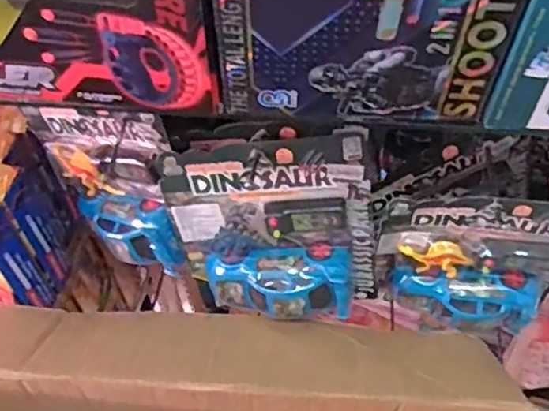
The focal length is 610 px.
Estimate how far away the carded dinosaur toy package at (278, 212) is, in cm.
62.0
